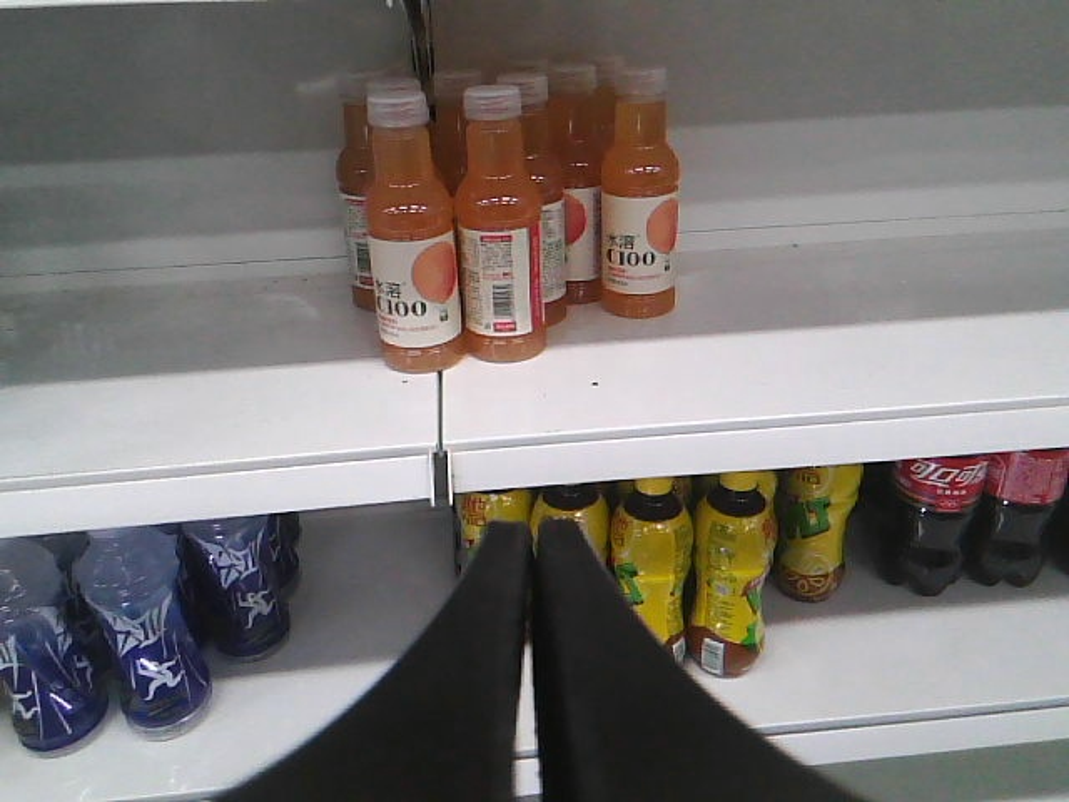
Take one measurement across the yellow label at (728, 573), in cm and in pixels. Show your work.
Real span ~ 5.3 cm
Edges: (697, 570), (764, 577)
Apparent span = sqrt((764 - 697)**2 + (577 - 570)**2) = 67 px
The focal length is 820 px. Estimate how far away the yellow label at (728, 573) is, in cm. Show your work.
Distance = focal length * real span / apparent span = 820 * 5.3 / 67 = 64.9 cm
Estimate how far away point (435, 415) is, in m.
0.566
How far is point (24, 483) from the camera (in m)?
0.509
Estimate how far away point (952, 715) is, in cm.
69.4
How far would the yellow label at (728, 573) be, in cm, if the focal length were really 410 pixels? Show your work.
Distance = focal length * real span / apparent span = 410 * 5.3 / 67 = 32.4 cm
